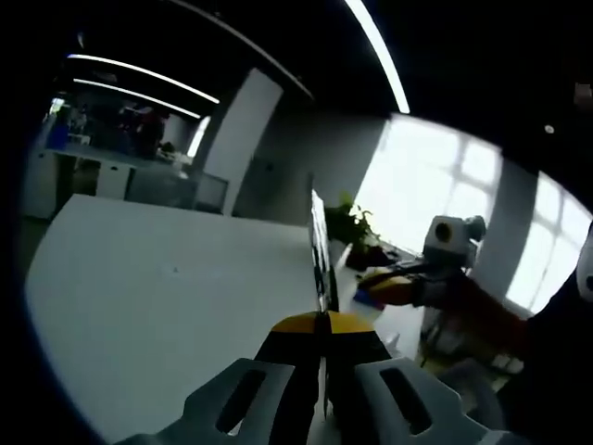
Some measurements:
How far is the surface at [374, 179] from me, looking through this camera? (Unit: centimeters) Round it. 246 centimeters
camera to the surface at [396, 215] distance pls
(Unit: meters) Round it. 2.31 meters
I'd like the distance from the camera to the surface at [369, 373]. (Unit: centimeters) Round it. 5 centimeters
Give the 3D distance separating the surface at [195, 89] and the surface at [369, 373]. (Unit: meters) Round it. 4.95 meters
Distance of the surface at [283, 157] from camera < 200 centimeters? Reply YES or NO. NO
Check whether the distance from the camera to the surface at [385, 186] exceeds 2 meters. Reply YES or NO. YES
